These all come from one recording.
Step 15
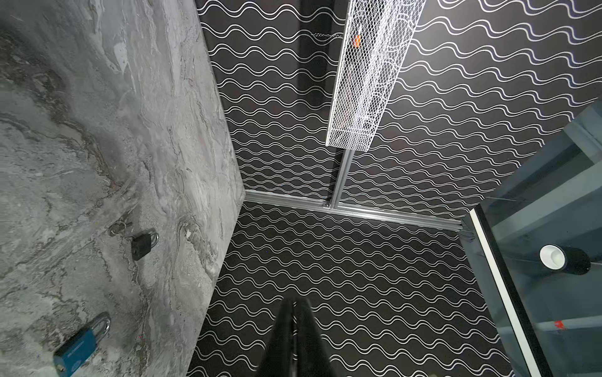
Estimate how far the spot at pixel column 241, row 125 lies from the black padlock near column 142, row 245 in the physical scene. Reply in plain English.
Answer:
Best guess: 43.7 cm.
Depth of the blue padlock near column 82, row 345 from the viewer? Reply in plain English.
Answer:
It's roughly 26.7 cm from the lens.
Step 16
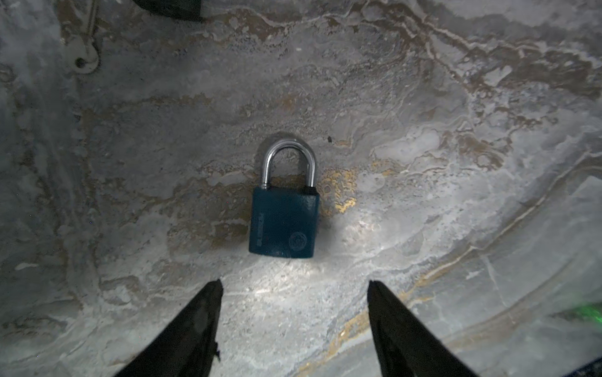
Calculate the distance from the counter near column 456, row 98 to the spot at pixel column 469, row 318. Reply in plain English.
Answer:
Around 13.1 cm, point to point.
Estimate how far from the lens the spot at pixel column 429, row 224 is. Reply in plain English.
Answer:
Maybe 13.0 cm.
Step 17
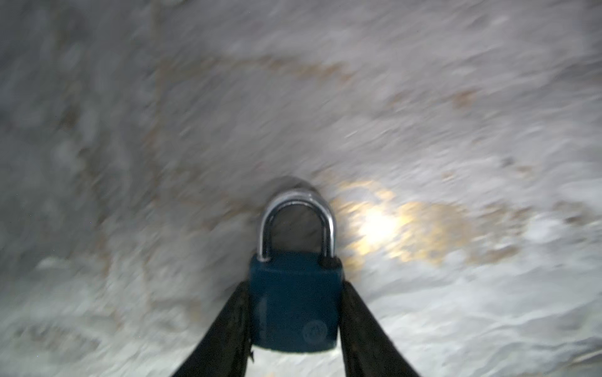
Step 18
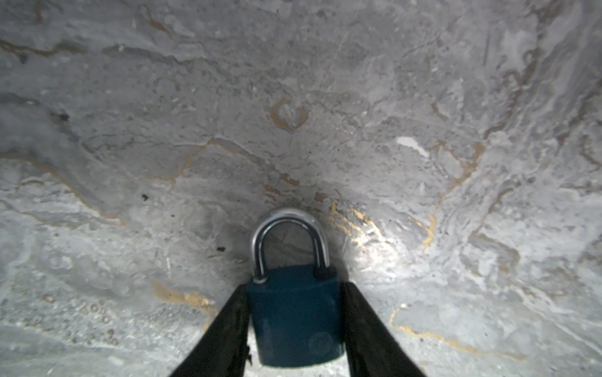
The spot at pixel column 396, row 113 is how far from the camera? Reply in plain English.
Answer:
The camera is 8.2 cm from the spot at pixel column 396, row 113.
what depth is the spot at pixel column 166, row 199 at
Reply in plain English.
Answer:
8.9 cm from the camera.
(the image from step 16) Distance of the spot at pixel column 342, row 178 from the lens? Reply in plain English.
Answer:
Roughly 12.6 cm from the viewpoint.
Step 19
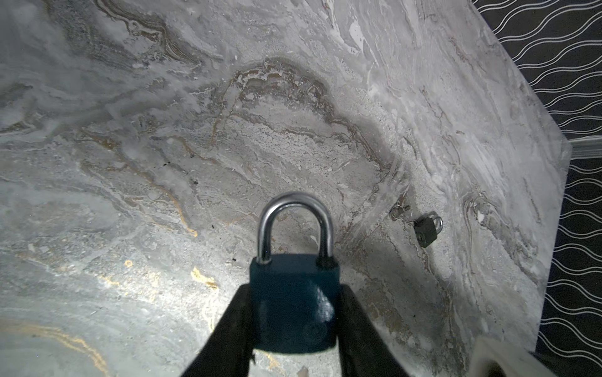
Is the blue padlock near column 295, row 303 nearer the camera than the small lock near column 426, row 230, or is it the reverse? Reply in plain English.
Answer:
The closer one is the blue padlock.
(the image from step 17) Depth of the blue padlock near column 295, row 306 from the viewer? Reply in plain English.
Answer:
Roughly 8.3 cm from the viewpoint.
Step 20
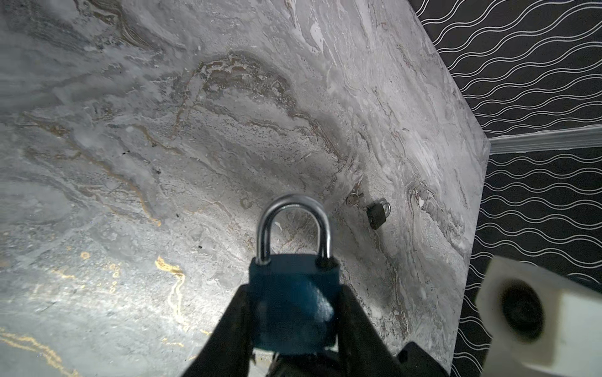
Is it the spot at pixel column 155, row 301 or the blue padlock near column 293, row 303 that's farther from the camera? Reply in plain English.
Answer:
The spot at pixel column 155, row 301 sits farther back.
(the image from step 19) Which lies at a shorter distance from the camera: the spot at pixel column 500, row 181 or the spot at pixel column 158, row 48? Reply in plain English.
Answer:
That's the spot at pixel column 158, row 48.
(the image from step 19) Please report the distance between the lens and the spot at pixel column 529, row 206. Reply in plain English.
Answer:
The camera is 43.8 cm from the spot at pixel column 529, row 206.
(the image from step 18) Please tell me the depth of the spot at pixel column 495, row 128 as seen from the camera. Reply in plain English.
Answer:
8.3 cm or so.
